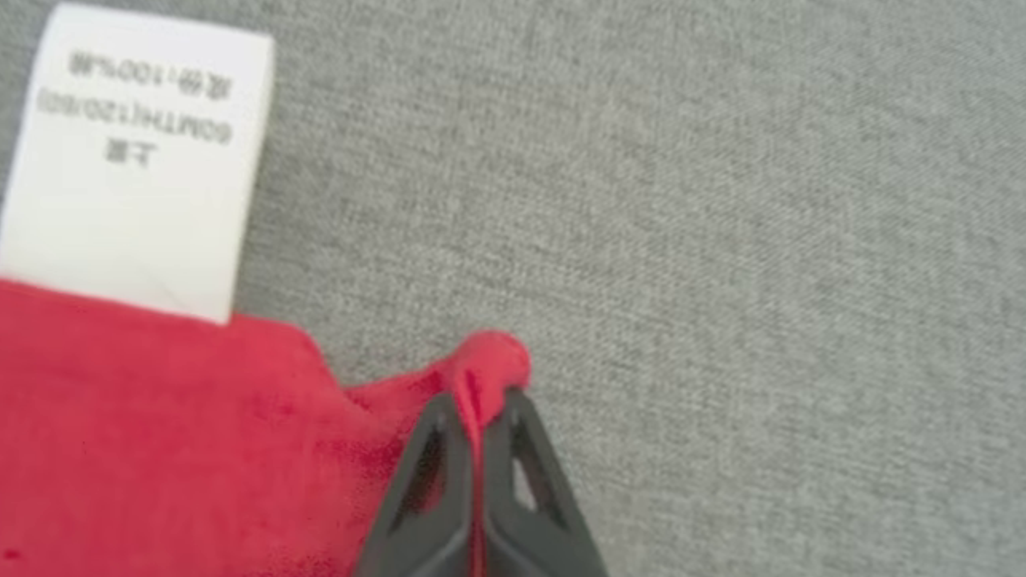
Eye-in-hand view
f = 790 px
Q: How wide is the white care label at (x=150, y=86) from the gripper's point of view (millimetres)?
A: 26 mm
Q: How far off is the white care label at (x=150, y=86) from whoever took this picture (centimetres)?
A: 8.6 cm
